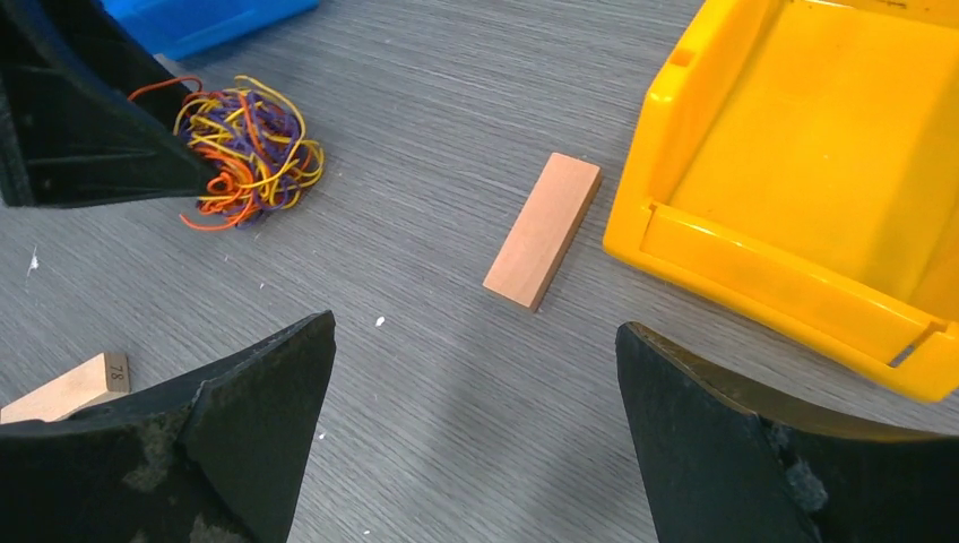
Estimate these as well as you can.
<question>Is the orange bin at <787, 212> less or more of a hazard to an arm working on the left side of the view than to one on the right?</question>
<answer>Less</answer>
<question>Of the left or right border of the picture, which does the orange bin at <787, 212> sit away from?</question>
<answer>Left</answer>
